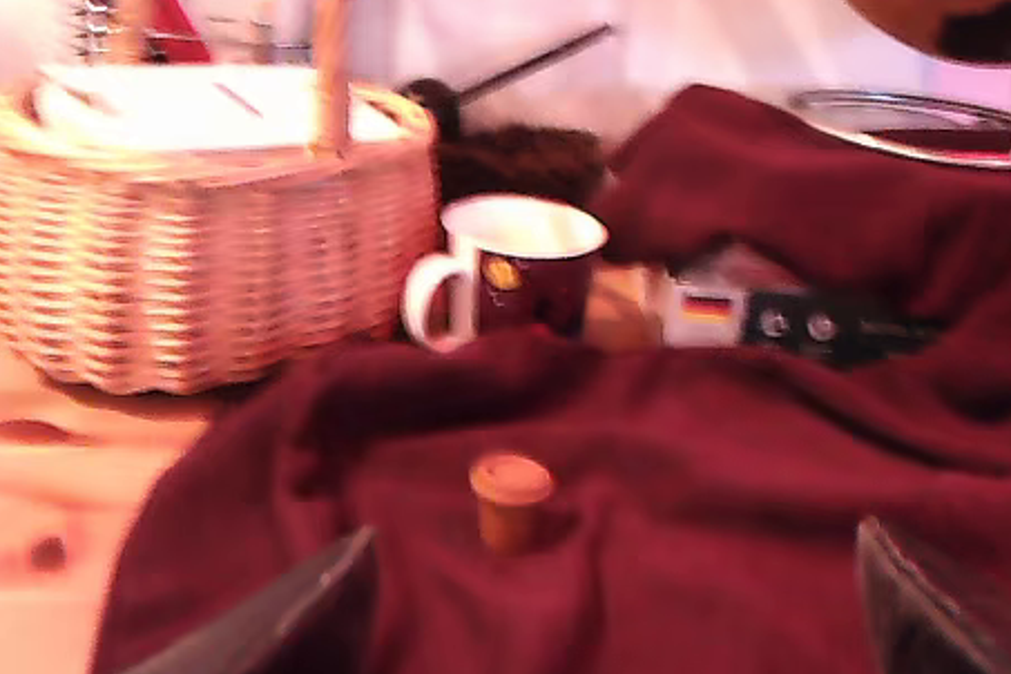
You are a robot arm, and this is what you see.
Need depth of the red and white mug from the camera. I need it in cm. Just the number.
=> 48.6
